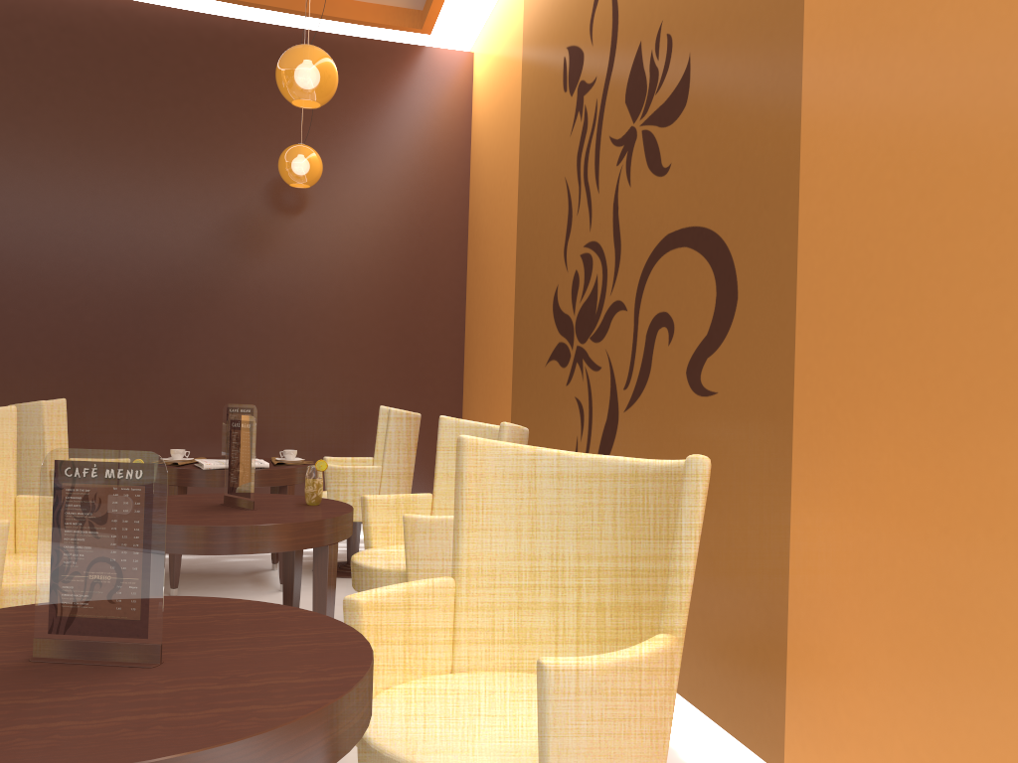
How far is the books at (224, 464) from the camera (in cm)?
478.4
